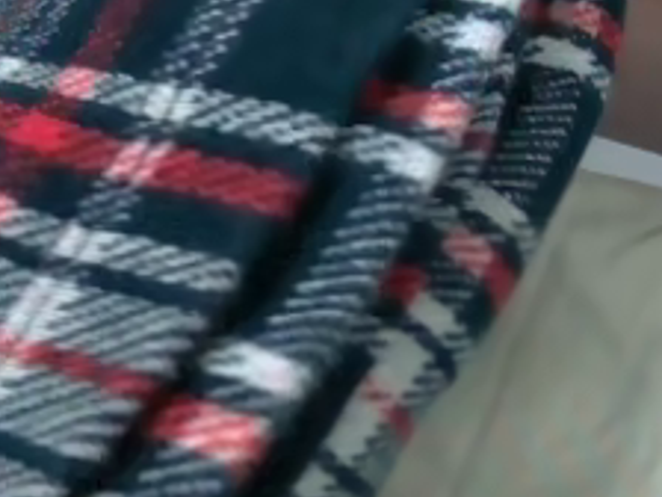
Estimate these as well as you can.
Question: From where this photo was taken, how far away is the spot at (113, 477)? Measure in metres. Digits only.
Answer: 0.073

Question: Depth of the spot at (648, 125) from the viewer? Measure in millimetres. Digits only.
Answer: 212

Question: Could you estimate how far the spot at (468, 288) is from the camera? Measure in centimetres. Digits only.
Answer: 9.6

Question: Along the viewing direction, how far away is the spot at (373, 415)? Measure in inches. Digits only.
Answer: 3.5

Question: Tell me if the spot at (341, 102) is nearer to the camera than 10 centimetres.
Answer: yes

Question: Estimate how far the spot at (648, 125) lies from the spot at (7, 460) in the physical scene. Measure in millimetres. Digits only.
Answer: 174

